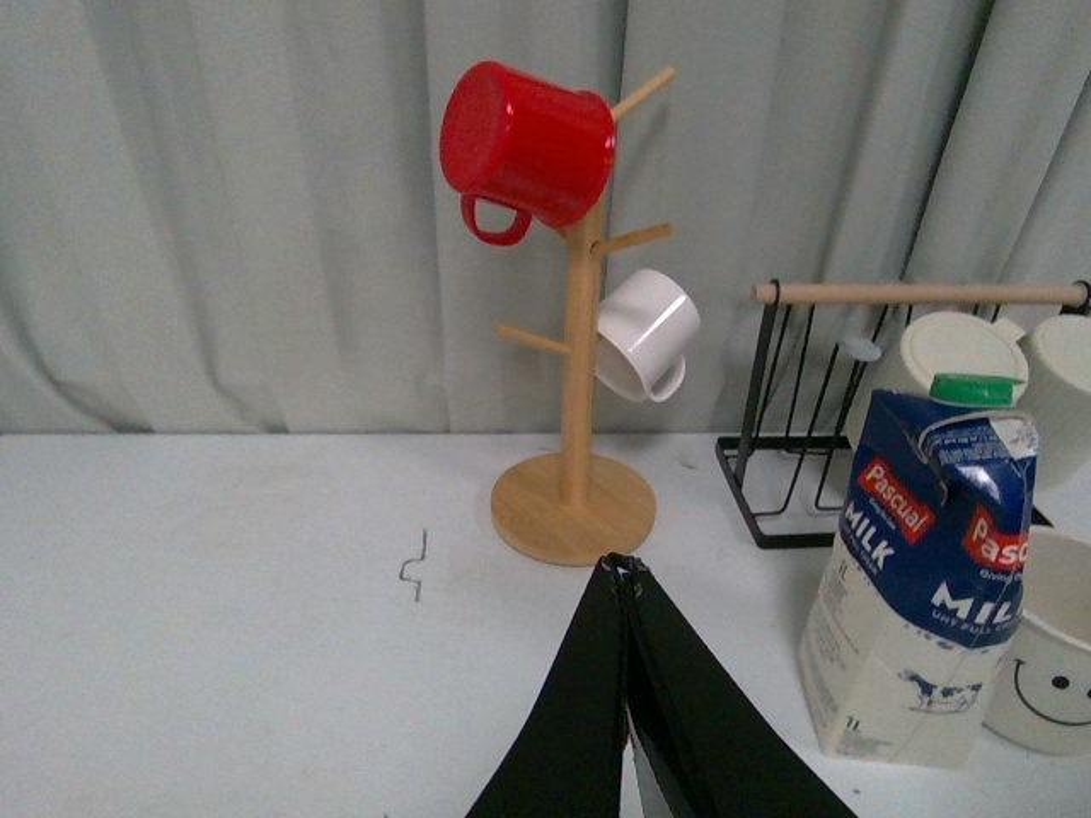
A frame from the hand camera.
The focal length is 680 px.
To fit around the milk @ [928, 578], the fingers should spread 9.1 cm.
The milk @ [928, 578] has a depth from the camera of 28.5 cm.
